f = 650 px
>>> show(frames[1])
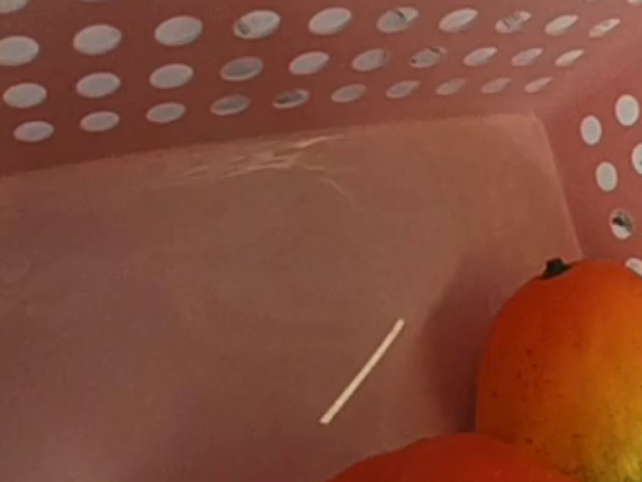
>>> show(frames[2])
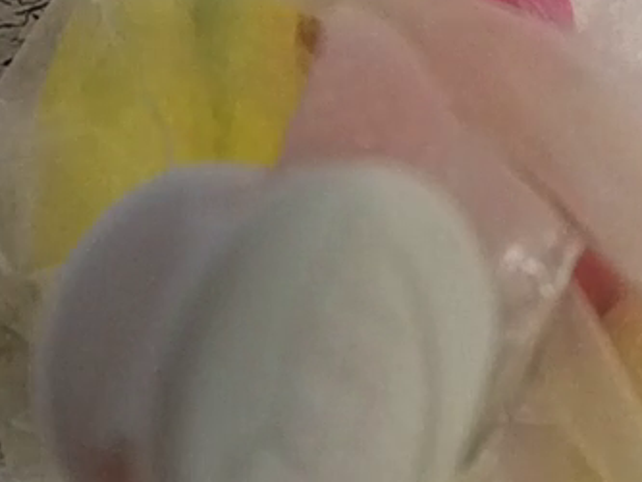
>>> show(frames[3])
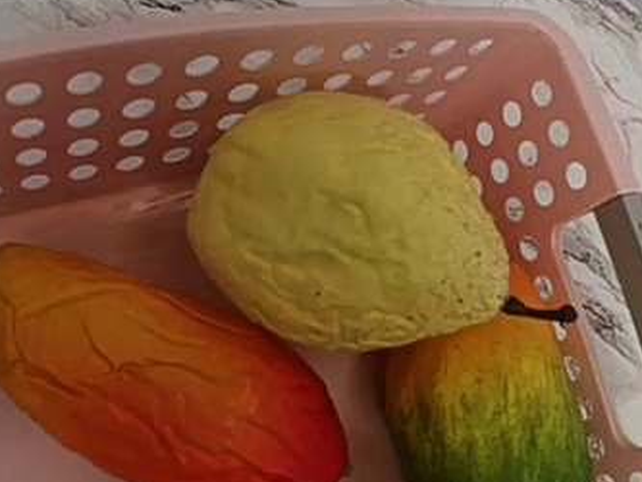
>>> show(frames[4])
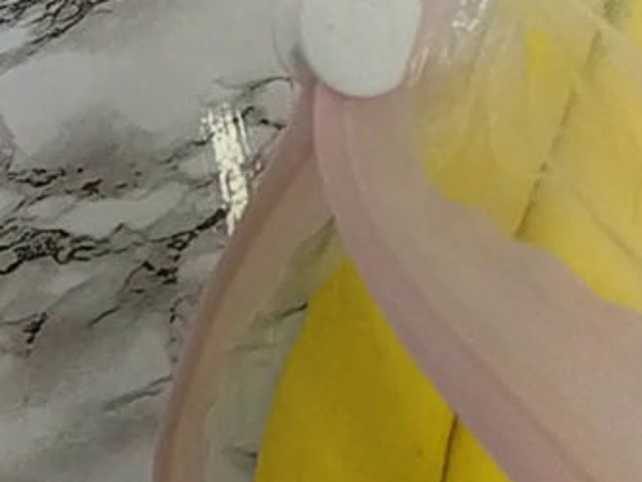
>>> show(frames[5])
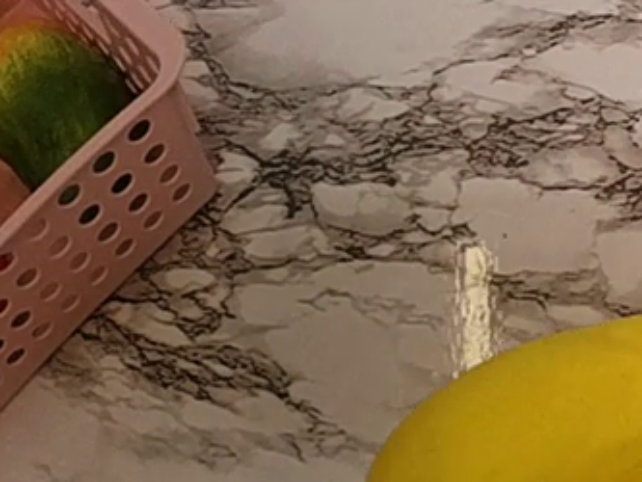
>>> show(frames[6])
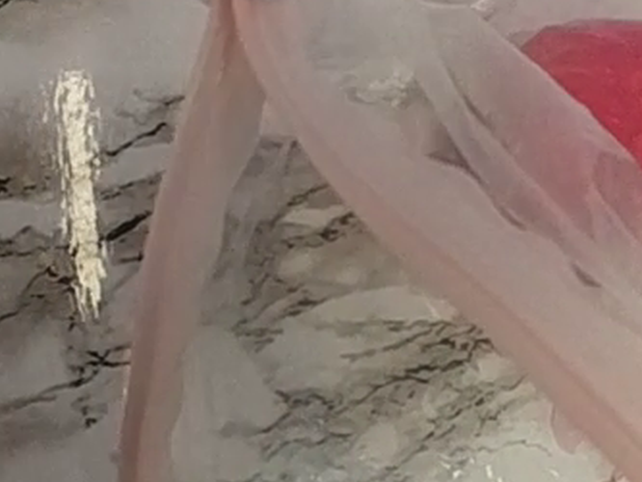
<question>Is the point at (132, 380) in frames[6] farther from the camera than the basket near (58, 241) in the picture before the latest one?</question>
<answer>no</answer>
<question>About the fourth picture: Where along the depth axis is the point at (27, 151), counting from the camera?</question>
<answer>~0.153 metres</answer>
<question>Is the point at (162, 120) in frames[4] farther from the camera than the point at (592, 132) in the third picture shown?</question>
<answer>no</answer>
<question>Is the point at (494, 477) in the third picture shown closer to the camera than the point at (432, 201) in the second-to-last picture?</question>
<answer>yes</answer>
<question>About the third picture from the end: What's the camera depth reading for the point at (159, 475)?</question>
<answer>~0.139 metres</answer>
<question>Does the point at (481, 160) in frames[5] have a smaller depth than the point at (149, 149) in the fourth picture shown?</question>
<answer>no</answer>
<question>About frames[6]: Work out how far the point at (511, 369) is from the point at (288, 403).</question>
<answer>~0.072 metres</answer>
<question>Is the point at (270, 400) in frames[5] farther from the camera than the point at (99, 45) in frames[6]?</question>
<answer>yes</answer>
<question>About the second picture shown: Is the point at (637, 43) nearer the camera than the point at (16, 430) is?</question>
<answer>no</answer>
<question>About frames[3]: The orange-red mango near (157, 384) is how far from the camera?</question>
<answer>~0.153 metres</answer>
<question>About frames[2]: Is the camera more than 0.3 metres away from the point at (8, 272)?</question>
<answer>no</answer>
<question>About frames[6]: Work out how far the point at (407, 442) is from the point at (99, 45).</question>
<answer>~0.134 metres</answer>
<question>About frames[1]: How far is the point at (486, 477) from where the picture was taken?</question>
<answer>~0.079 metres</answer>
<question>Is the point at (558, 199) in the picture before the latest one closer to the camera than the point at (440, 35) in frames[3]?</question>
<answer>no</answer>
